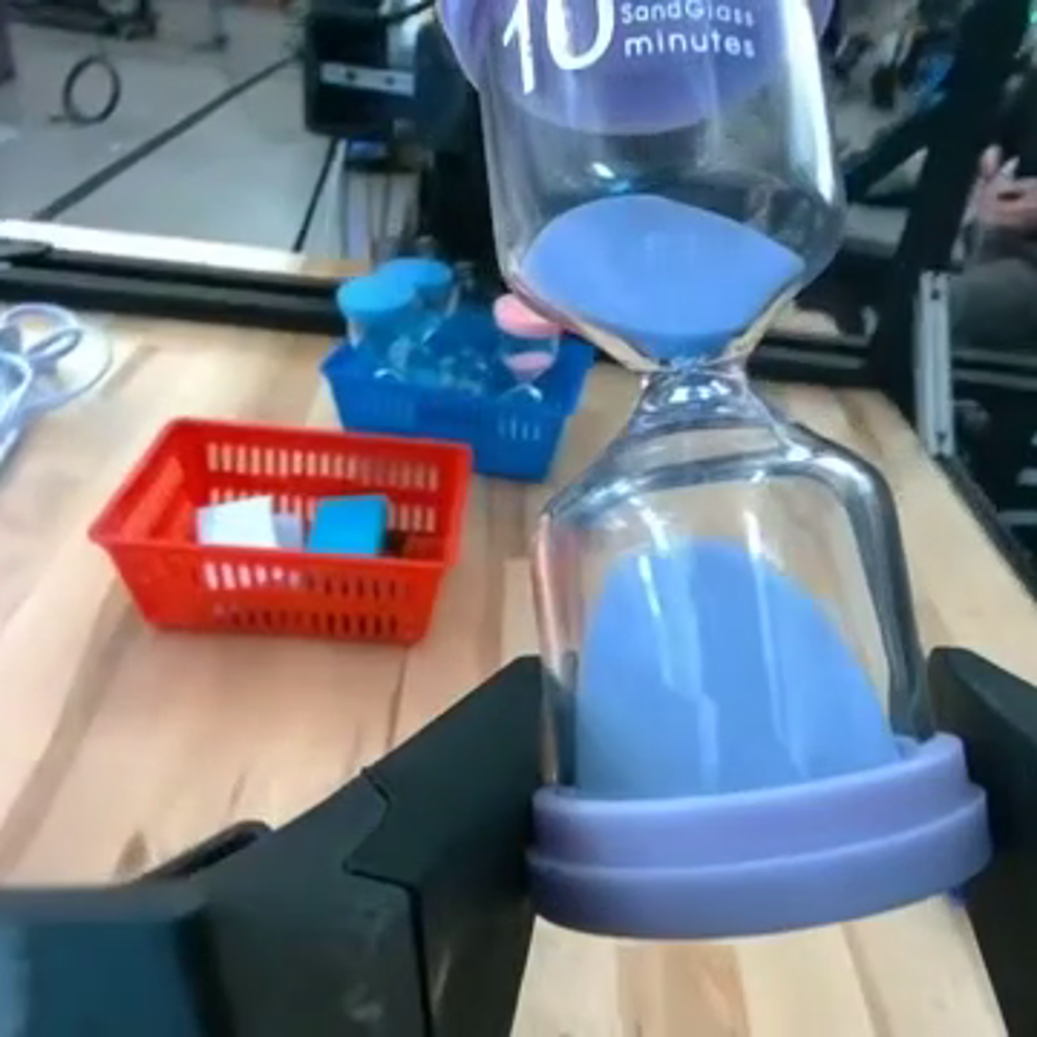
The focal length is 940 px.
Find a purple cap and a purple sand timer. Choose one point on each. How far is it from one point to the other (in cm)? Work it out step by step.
Purple cap: pixel (807, 854), depth ≈ 7.0 cm
Purple sand timer: pixel (761, 802), depth ≈ 7.1 cm
Difference in the image plane ≈ 0.5 cm
Depth difference = 7.1 − 7.0 = 0.1 cm
Straight-line distance = √(difference in the image plane² + depth difference²) = √(0.5² + 0.1²) = 0.5 cm
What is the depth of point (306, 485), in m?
0.485
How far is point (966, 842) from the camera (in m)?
0.078
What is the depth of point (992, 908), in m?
0.087
